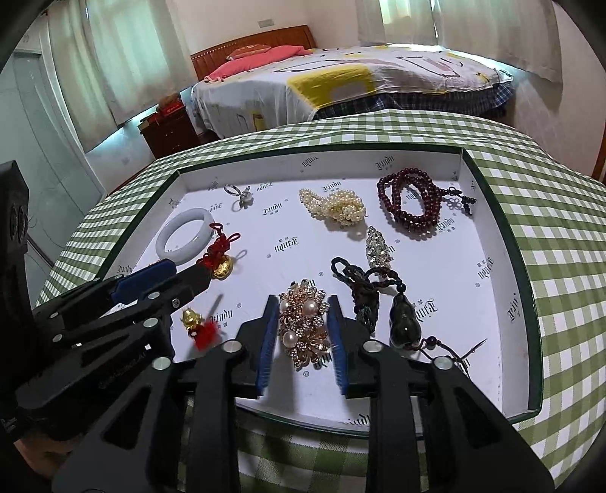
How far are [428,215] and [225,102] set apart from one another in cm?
99.6

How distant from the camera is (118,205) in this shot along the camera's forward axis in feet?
1.19

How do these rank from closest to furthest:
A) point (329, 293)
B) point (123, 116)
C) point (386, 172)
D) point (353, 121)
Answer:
point (329, 293) < point (386, 172) < point (353, 121) < point (123, 116)

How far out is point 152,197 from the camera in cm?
23.4

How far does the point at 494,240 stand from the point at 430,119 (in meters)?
0.32

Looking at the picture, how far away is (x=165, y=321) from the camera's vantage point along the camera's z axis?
0.09m

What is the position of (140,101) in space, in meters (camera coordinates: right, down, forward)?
(-1.552, -1.369, 1.507)

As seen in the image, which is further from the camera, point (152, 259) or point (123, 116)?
point (123, 116)

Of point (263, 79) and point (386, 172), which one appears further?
point (263, 79)

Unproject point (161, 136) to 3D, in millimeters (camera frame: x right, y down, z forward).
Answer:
(-1252, -961, 1634)

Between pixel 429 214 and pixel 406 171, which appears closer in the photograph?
pixel 429 214

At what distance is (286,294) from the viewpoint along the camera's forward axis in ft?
0.48

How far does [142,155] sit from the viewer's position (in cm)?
189.7

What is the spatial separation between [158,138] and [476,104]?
2287 mm

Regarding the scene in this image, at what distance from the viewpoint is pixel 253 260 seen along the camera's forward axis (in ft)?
0.58

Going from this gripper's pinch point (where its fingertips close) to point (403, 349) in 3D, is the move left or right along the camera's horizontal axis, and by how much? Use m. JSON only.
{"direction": "right", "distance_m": 0.054}

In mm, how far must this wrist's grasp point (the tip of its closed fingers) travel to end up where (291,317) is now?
10

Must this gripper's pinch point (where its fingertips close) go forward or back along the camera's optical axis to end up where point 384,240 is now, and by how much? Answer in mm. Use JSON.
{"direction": "forward", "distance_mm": 27}

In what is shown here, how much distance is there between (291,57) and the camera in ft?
5.23

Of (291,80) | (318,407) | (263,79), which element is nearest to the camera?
(318,407)

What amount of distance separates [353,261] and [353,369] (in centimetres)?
9.5

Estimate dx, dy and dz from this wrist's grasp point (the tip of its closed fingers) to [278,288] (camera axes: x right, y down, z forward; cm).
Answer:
(-1.7, -0.7, 2.6)

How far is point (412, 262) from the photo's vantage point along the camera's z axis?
144mm

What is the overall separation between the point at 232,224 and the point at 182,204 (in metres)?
0.11

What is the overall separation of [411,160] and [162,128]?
215.6 centimetres

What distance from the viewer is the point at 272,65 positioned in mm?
1372

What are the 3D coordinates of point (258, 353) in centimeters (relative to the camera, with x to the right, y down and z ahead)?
(-1.6, 3.9, 7.6)
